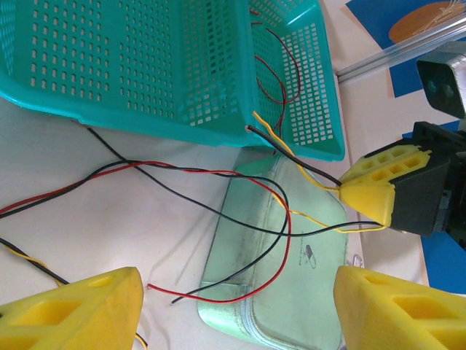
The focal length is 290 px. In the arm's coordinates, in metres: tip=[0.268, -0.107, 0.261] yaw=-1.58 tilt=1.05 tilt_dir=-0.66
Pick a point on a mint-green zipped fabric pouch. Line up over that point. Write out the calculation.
Mint-green zipped fabric pouch: at (291, 306)
Spot straight below the gripper: (44, 273)
Error right in the image ≈ 0.264 m
Error up in the image ≈ -0.045 m
Image right, in the arm's axes = (cos(yaw), sin(yaw)) = (cos(-1.58), sin(-1.58)) = (-0.009, -1.000)
Image up, in the arm's axes = (-sin(yaw), cos(yaw)) = (1.000, -0.009)
Move = error right × image right + error up × image up = 0.264 × (-0.009, -1.000) + (-0.045) × (1.000, -0.009) = (-0.047, -0.264) m
Goal = tip + move = (0.268, -0.107) + (-0.047, -0.264) = (0.221, -0.371) m
Length of the move = √((-0.047)² + (-0.264)²) = 0.268 m
Lined up already (within 0.02 m)? 0.268 ≥ 0.02, so no
